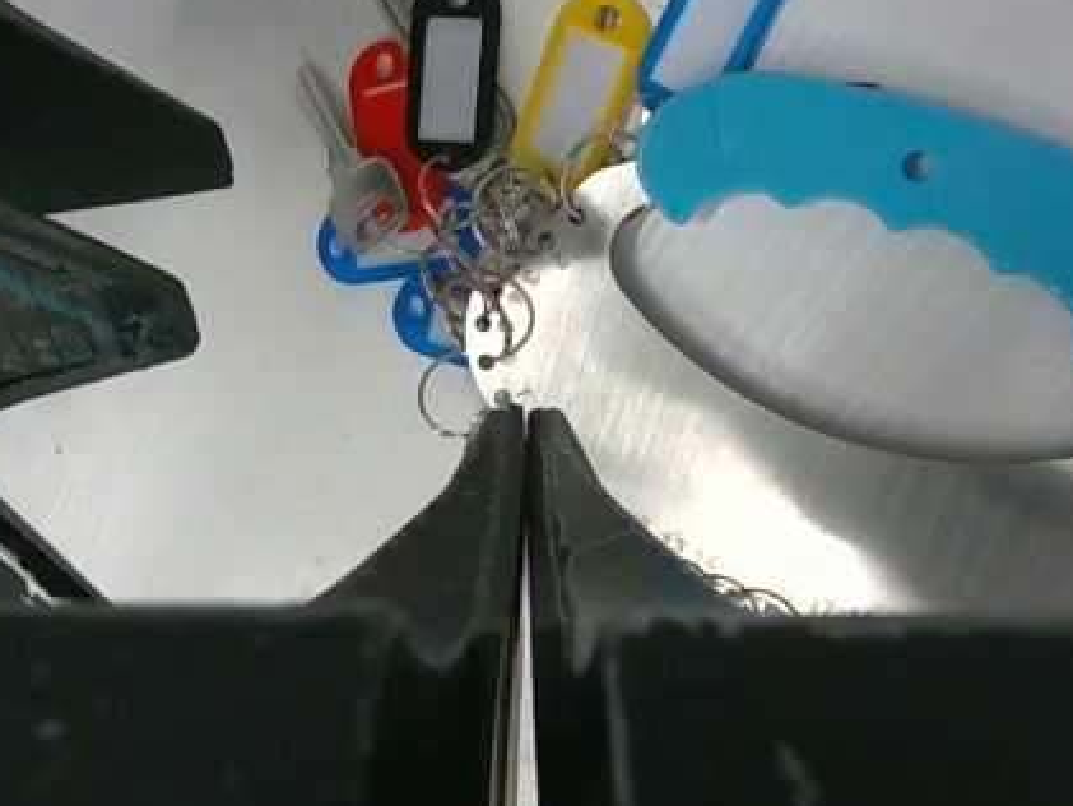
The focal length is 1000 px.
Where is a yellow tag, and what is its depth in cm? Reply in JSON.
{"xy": [600, 31], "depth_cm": 22.8}
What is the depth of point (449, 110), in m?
0.242
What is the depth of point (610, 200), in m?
0.230
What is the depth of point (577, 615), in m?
0.074
